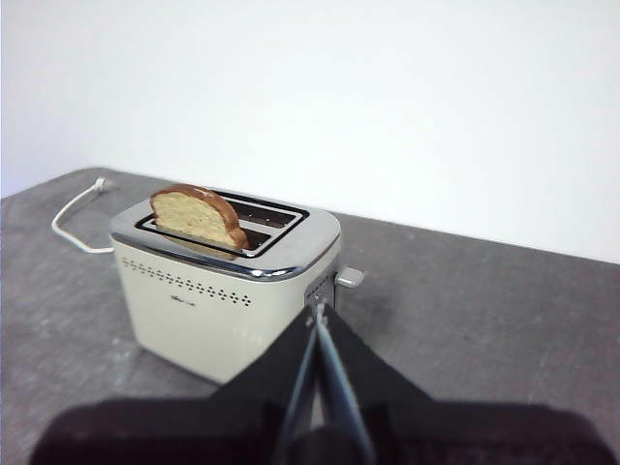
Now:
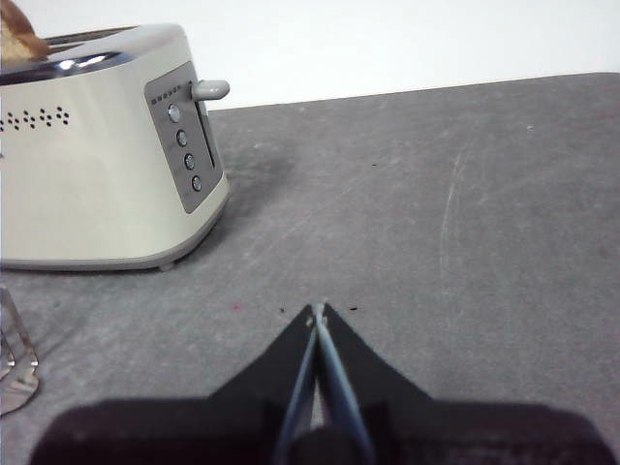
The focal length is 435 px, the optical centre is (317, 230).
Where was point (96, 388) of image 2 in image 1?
out of view
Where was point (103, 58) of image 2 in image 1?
[284, 272]
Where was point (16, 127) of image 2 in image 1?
[211, 295]
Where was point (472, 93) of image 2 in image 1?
[575, 269]
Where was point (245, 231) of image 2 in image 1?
hidden
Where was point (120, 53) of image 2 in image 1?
[296, 268]
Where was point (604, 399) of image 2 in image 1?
out of view
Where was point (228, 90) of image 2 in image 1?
[362, 283]
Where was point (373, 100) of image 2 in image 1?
[478, 246]
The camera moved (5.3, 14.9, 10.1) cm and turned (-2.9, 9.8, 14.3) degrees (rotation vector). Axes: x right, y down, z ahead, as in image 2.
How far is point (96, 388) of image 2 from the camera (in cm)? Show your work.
Same point in image 1: out of view, so can't triangulate
Estimated depth ≈ 28.3 cm
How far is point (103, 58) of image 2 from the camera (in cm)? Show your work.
Same point in image 1: (284, 272)
Lens distortion: small
Corrected for the turn = (284, 272) rotated by (2.9, -9.8, -14.3) degrees = (218, 267)
Disparity in y = 267 - 58 = 209 px
Pixels from centre = 267 - 230 = 37 px
Depth = (focal length * move down - pixels from centre * move ahead) / disparity = (435 * 14.9 - 37 * 10.1) / 209 = (6481.5 - 373.7) / 209 = 6107.8 / 209 = 29.2 cm
